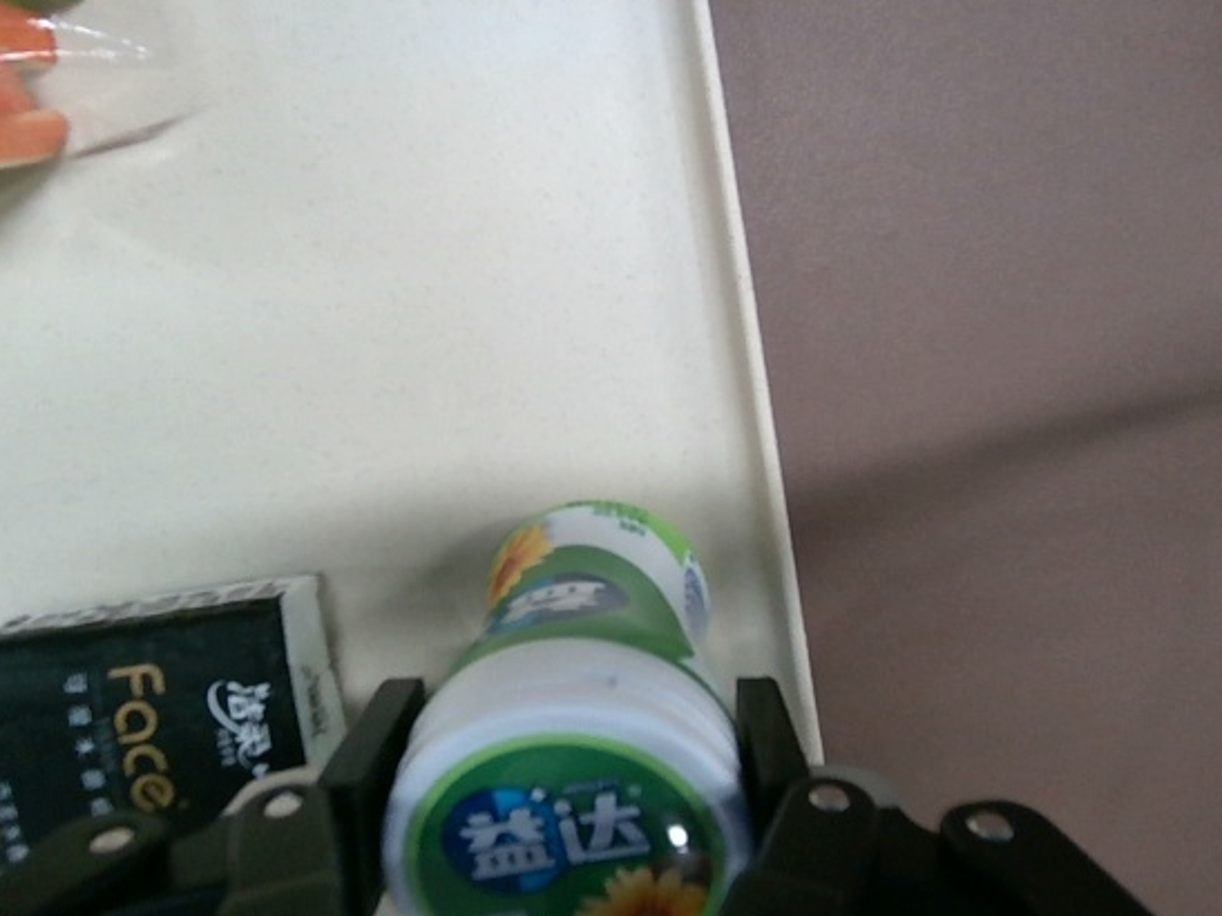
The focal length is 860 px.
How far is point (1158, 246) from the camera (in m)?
0.20
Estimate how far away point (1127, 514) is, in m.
0.21
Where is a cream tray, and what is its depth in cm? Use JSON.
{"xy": [430, 327], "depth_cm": 20.3}
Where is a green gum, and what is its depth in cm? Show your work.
Position in the image: (566, 774)
Edges: (414, 724), (731, 724)
Size in pixels = 731 - 414 = 317 px
Physical size: about 4.7 cm
Depth = focal length * physical size / size in pixels = 860 * 4.7 / 317 = 12.8 cm
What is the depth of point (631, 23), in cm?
19.7
